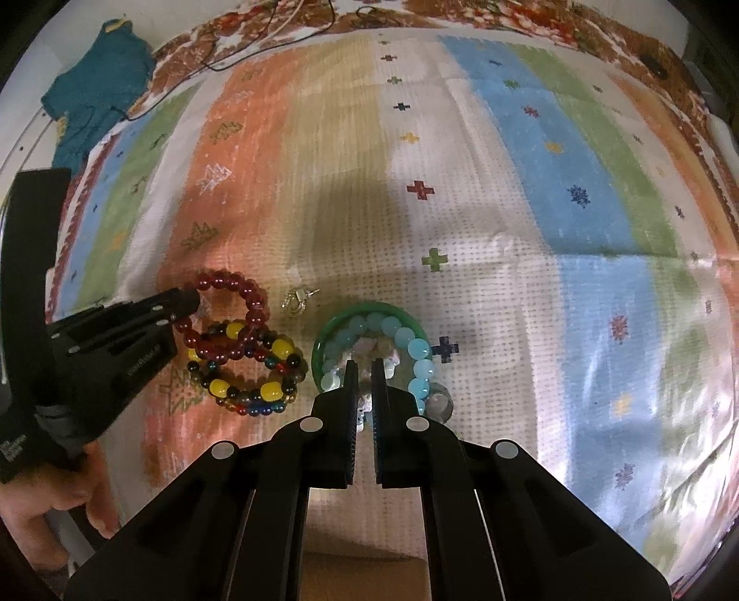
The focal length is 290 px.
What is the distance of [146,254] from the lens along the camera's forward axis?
0.214 metres

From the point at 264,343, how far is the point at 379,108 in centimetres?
23.2

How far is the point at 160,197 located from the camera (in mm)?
235

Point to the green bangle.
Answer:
(324,342)

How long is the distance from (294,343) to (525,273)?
157 millimetres

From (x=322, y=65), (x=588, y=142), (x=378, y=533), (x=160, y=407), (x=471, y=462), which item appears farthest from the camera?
(x=322, y=65)

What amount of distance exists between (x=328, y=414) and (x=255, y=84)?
1.295ft

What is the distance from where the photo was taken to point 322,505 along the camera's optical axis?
145mm

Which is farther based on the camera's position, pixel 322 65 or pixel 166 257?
pixel 322 65

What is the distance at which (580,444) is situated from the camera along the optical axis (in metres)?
0.132

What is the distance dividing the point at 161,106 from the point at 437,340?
0.586 meters

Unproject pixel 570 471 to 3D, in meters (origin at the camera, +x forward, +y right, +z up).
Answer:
(0.127, 0.133, -0.112)

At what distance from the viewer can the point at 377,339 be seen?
0.169 meters

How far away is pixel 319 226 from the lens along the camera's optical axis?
19.5 centimetres

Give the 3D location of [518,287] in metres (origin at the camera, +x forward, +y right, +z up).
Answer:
(0.163, 0.095, 0.009)

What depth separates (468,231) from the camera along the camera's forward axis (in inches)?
6.93

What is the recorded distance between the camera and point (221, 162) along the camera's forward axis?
0.233 m

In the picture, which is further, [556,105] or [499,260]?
[556,105]
